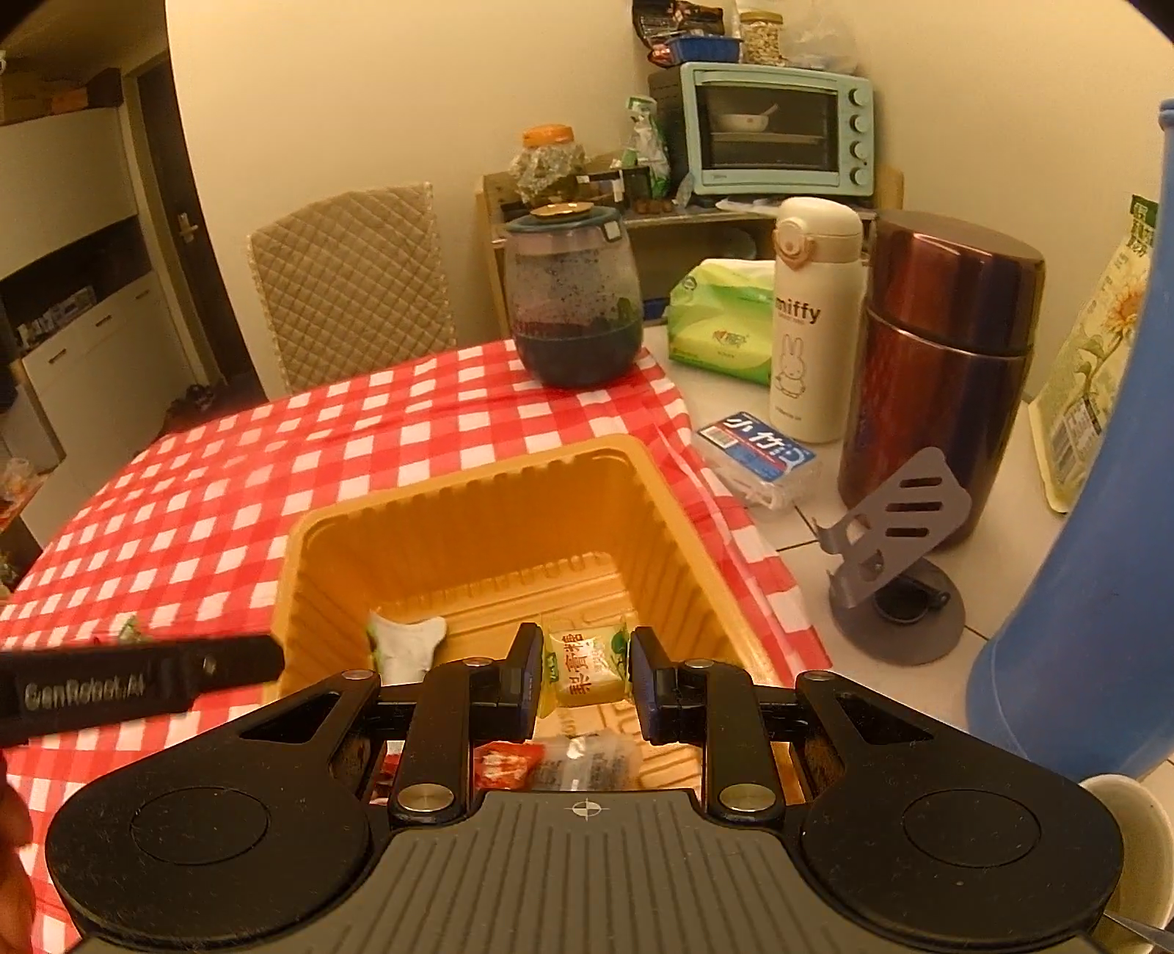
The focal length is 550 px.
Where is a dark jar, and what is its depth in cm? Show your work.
Location: (573, 309)
Edges: (511, 300), (640, 291)
Size in pixels = sqrt((640 - 511)^2 + (300 - 291)^2) = 129 px
Real size ≈ 11.5 cm
Distance = focal length * real size / size in pixels = 550 * 11.5 / 129 = 49.0 cm
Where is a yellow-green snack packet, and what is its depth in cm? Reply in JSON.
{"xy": [582, 672], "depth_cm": 13.1}
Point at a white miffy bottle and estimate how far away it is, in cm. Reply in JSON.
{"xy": [811, 315], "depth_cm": 34.0}
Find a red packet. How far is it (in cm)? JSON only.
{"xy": [503, 764], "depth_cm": 21.7}
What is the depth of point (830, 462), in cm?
38.4
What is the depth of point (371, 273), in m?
1.024
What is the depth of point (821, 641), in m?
0.270
